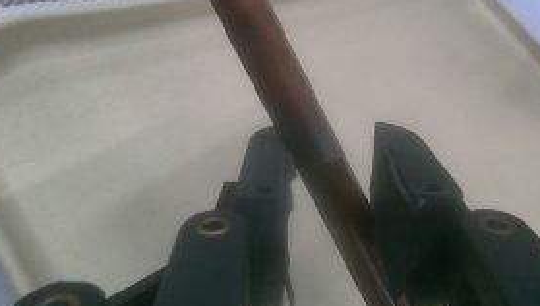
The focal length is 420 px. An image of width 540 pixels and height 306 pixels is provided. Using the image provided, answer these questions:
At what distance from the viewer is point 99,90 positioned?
0.14 m

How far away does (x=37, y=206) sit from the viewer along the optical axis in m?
0.11

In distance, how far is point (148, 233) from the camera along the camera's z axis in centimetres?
12.3

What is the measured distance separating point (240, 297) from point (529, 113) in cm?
29.3

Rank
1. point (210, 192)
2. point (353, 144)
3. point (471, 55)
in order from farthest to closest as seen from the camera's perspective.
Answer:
point (471, 55), point (353, 144), point (210, 192)

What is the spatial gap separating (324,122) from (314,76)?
0.362ft

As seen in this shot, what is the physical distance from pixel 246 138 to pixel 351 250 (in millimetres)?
74

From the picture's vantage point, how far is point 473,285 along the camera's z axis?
6.4 cm

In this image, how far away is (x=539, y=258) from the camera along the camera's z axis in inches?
2.38

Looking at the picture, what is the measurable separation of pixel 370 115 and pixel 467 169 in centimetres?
6.2

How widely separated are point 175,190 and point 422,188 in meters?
0.08

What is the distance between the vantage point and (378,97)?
0.680 feet

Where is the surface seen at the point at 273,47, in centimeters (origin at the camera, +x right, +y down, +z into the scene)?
(0.1, -2.0, 8.0)

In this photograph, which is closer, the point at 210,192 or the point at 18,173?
the point at 18,173

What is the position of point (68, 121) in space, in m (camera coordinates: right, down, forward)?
(-0.060, -0.010, 0.128)

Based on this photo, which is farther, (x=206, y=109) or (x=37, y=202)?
(x=206, y=109)

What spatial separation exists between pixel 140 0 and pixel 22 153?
0.07 meters

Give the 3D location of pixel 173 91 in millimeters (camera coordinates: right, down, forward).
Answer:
(-34, -22, 151)

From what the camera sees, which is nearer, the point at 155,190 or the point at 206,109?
the point at 155,190

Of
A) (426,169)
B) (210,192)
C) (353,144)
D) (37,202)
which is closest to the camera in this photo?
(426,169)

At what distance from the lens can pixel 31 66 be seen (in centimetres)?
13.1

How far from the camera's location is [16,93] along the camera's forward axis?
4.92 inches

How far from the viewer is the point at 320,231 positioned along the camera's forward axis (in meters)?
0.15
